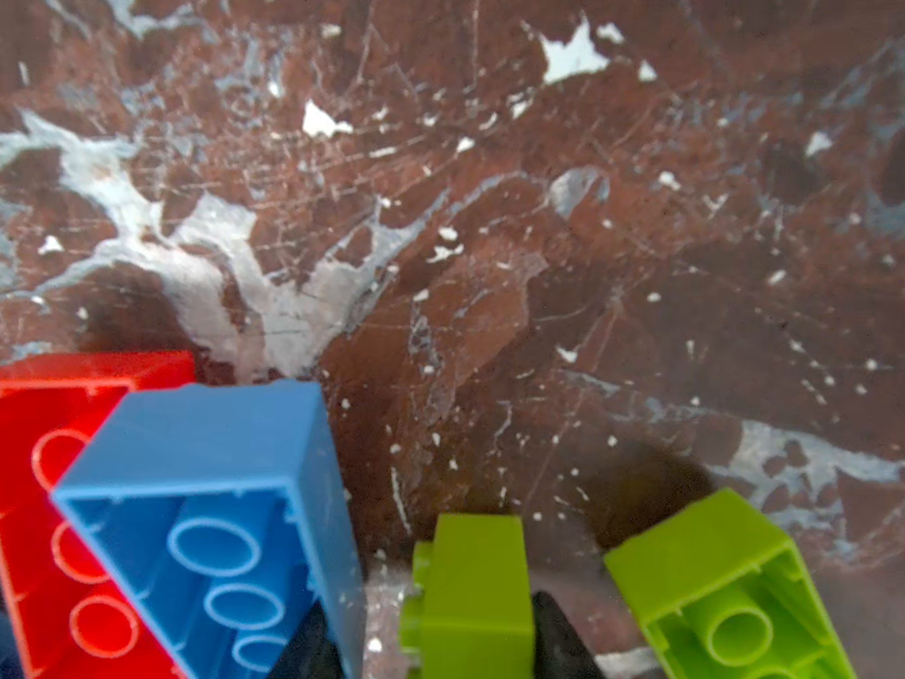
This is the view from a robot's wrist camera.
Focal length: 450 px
If grasping right here misses the red lego near (35, 407), should the retry be further to the right or left in the camera view?
A) right B) left
Answer:
B)
If a person has spotted the green lego near (711, 575), is looking rightward in the picture the right advice for finding the blue lego near (210, 524)?
A) no B) yes
Answer:
A)
If this photo is mirrored horizontally, which side of the blue lego near (210, 524) will the red lego near (35, 407) be on, left or right?
A) left B) right
Answer:
B)
Because of the green lego near (711, 575), which side of the frame is the risky lane, left or right?
A) left B) right
Answer:
B)
